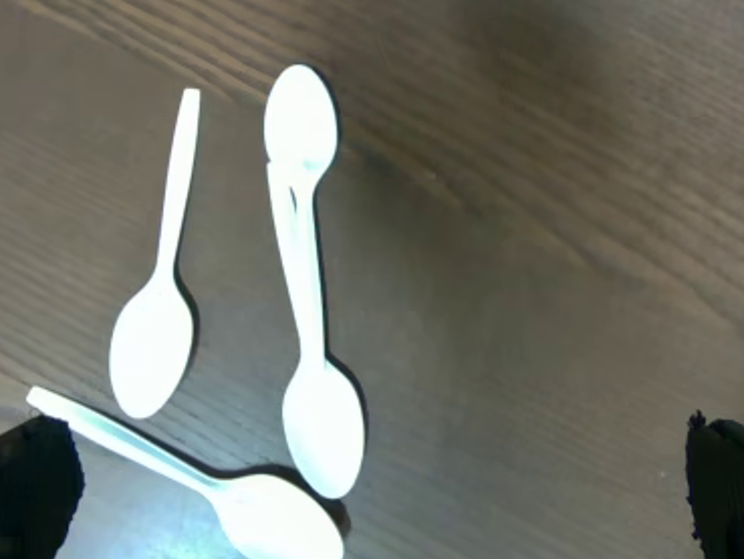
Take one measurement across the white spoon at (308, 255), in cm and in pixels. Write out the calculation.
Physical size ≈ 21.8 cm
Edges: (291, 68), (330, 498)
Size in pixels = √((330 − 291)² + (498 − 68)²) = 432 px
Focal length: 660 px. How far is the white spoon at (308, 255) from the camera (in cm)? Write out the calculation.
Depth = focal length × physical size ÷ size in pixels = 660 × 21.8 ÷ 432 = 33.3 cm
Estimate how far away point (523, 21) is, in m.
0.374
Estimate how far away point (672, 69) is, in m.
0.375
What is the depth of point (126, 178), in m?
0.341
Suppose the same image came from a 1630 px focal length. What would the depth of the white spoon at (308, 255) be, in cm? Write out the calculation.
Depth = focal length × physical size ÷ size in pixels = 1630 × 21.8 ÷ 432 = 82.3 cm
